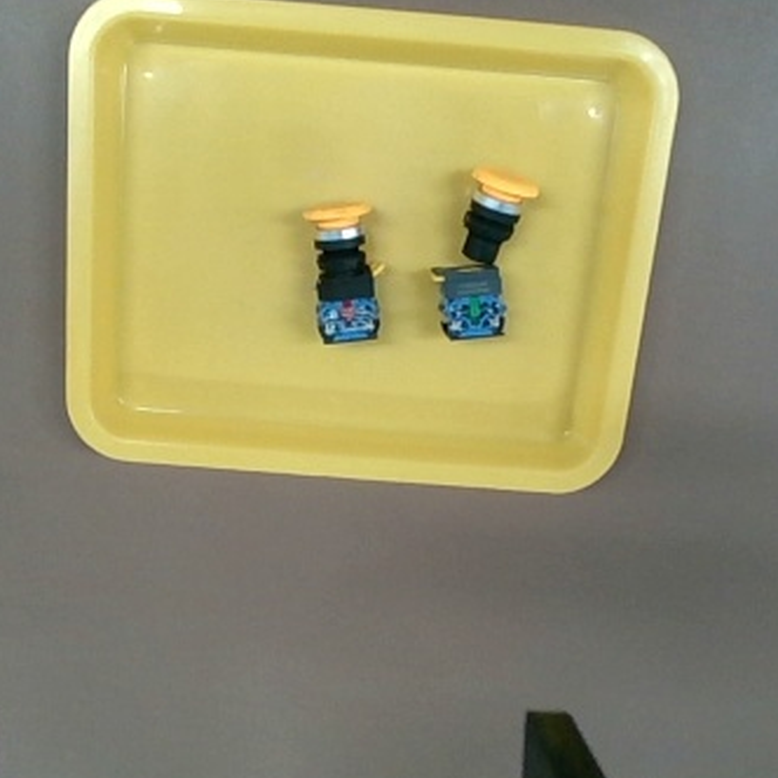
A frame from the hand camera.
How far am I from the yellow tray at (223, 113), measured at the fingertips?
42.6 cm
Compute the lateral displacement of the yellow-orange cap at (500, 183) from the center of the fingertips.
right: 11.0 cm
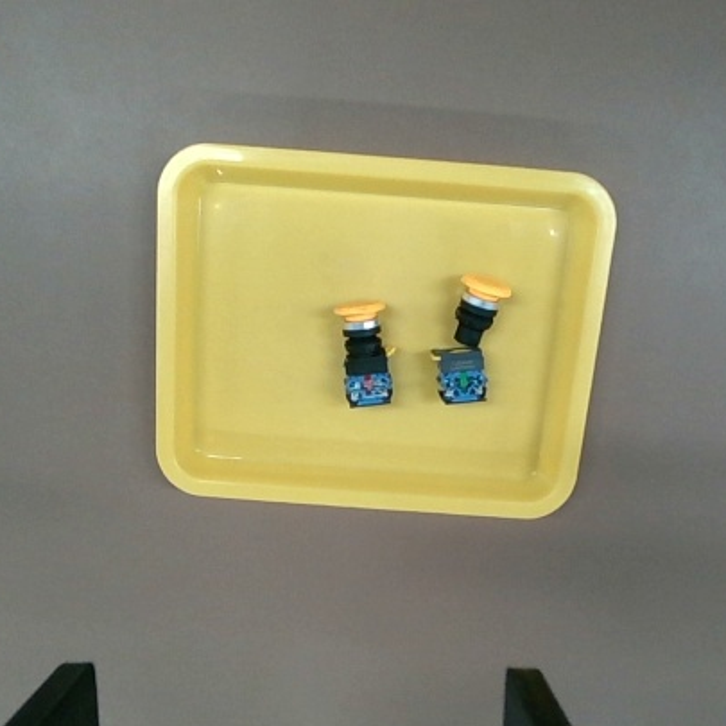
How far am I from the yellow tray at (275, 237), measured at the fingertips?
42.5 cm
